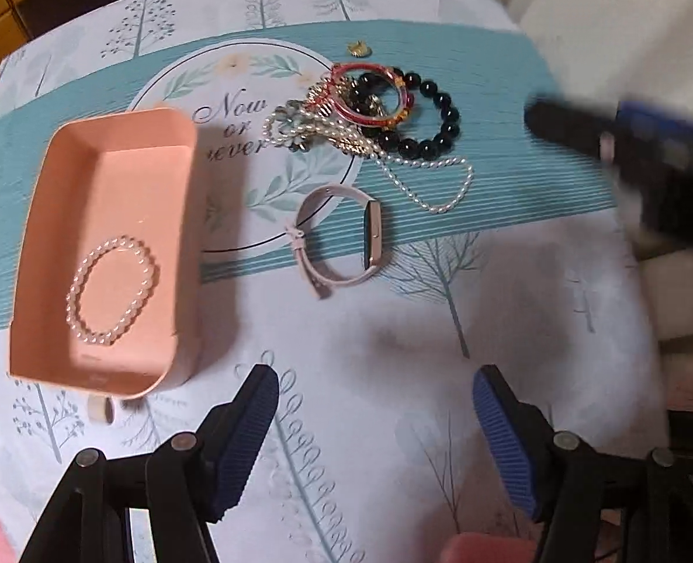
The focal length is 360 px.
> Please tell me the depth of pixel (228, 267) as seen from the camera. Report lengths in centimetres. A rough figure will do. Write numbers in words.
twenty-four centimetres
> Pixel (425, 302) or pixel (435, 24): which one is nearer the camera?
pixel (425, 302)
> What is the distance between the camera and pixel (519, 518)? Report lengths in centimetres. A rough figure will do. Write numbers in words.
twenty-four centimetres
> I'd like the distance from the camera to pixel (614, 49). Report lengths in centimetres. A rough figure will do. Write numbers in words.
twenty-six centimetres
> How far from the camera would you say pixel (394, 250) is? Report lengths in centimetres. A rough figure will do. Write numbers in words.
twenty-six centimetres
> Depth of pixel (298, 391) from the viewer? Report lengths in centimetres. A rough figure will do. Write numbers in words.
twenty-four centimetres
